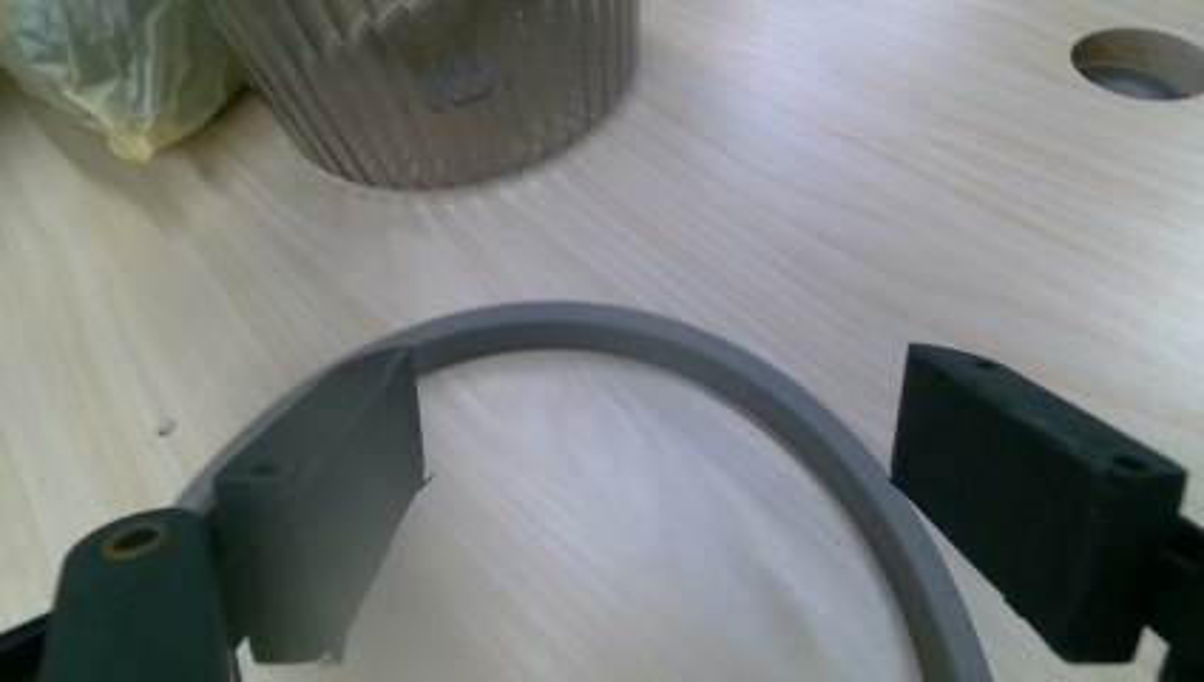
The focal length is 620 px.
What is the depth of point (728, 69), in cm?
27.7
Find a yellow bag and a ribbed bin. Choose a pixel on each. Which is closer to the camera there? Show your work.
Yellow bag: at (123, 61), depth ≈ 26.3 cm
Ribbed bin: at (427, 92), depth ≈ 21.3 cm
Compare the depths: 21.3 < 26.3
Answer: ribbed bin
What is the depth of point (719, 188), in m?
0.235
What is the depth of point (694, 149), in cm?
24.9
